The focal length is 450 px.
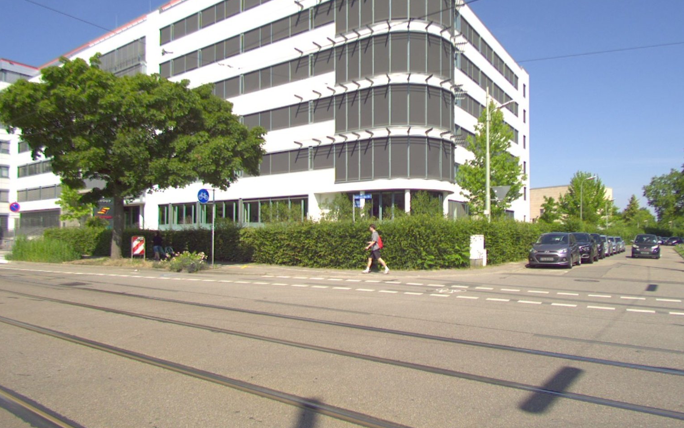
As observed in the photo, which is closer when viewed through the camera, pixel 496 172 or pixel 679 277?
pixel 679 277

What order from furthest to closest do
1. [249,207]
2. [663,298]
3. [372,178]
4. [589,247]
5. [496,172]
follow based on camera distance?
[249,207] > [372,178] > [496,172] > [589,247] > [663,298]

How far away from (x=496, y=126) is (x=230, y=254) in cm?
1643

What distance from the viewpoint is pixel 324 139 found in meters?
29.4

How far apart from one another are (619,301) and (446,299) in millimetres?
3803

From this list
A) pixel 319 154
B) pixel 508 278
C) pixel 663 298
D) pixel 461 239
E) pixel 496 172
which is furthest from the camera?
pixel 319 154

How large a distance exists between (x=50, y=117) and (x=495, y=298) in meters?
24.0

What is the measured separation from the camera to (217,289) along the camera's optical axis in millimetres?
12185

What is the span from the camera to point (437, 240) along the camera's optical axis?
17.7 metres

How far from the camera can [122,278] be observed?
16.4 m

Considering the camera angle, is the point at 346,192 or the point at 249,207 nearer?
the point at 346,192

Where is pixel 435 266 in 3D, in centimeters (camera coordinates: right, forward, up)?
(372, 1777, -204)

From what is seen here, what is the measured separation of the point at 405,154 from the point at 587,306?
18293 millimetres

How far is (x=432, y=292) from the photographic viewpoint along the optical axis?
38.6ft

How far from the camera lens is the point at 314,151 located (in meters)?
29.9

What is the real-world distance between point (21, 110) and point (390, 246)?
18.0m

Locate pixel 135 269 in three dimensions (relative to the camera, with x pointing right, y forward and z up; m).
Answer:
(-9.05, 19.89, -2.37)

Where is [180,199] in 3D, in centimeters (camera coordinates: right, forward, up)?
(-1364, 3846, 118)

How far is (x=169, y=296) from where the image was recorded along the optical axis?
1116 centimetres

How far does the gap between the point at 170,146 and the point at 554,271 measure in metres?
17.6

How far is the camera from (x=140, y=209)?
42.6 metres

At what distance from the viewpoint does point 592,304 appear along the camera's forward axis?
371 inches

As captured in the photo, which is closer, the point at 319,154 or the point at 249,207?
the point at 319,154
